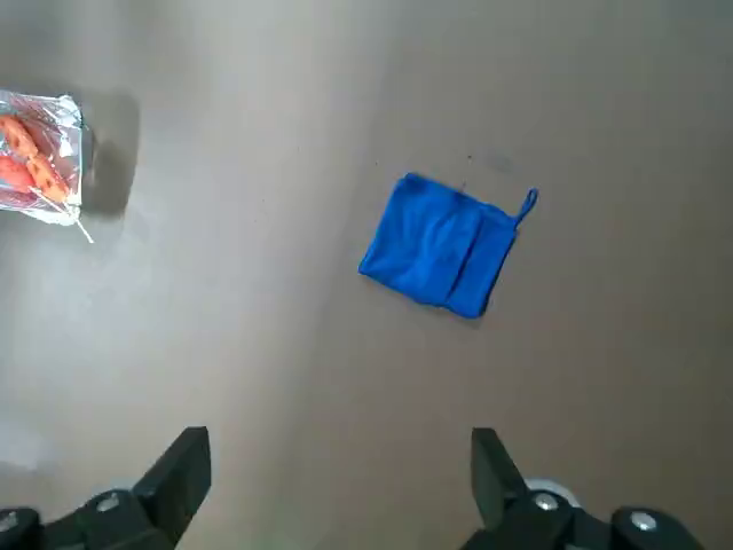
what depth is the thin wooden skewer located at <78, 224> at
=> That's 596 millimetres.
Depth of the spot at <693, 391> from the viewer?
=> Its depth is about 607 millimetres.
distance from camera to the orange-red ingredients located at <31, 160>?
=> That's 557 millimetres.
